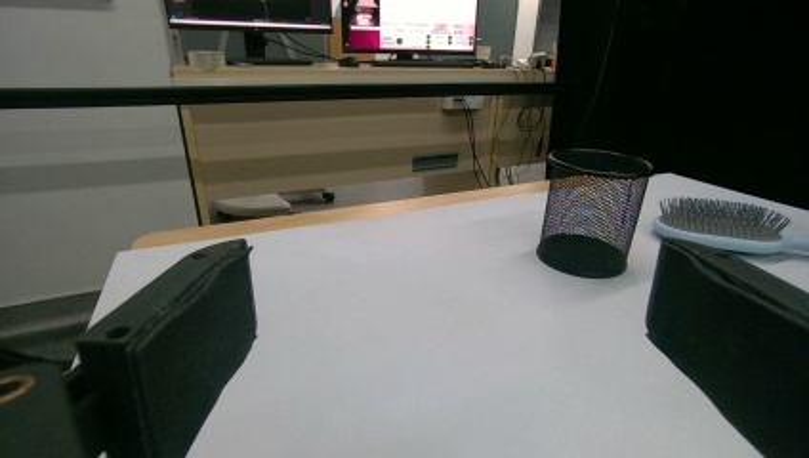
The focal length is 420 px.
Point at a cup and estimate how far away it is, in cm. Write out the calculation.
Location: (600, 178)
Endpoints: (547, 207), (635, 219)
Apparent size = sqrt((635 - 547)**2 + (219 - 207)**2) = 89 px
Real size ~ 7.4 cm
Distance = focal length * real size / apparent size = 420 * 7.4 / 89 = 34.9 cm
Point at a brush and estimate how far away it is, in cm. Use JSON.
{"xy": [733, 226], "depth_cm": 46.8}
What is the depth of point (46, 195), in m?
1.177
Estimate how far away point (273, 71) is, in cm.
130.1
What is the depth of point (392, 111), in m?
1.548
